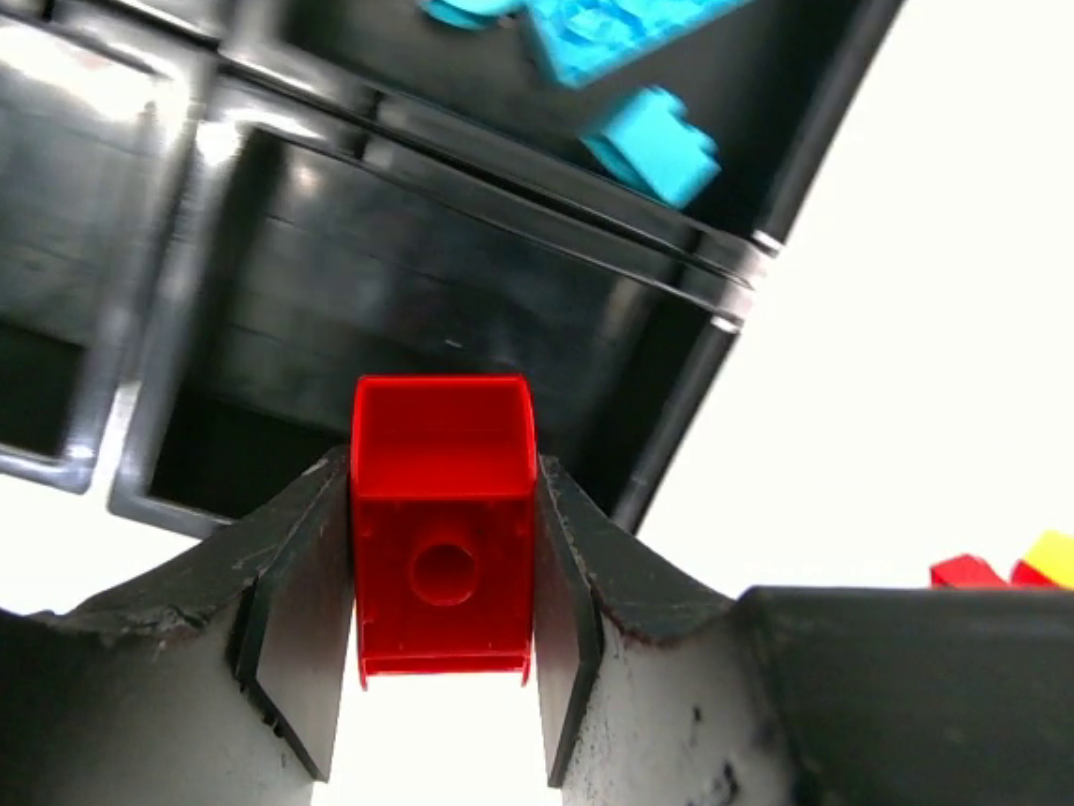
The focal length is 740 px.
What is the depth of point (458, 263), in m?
0.265
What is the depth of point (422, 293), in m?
0.267
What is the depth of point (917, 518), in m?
0.332
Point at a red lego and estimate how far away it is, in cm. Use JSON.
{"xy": [443, 473], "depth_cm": 13.4}
